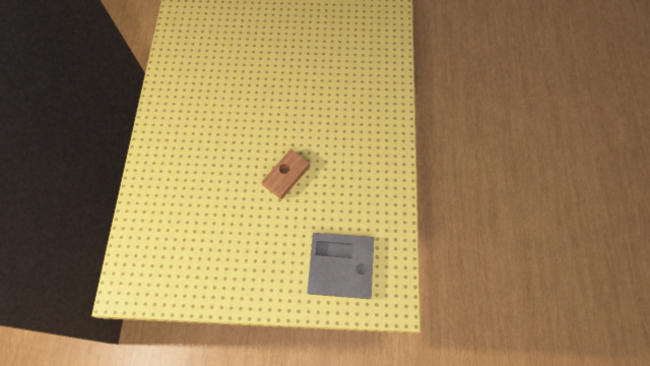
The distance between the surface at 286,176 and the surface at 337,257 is 16.1 centimetres.
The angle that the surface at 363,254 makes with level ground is 0°.
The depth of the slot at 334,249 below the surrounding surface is 1.1 centimetres.
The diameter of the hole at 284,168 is 1.9 centimetres.
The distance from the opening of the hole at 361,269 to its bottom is 0.6 centimetres.
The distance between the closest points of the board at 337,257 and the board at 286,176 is 8.1 centimetres.
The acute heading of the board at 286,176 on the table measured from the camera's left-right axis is 52°.
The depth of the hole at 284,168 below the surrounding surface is 1.6 centimetres.
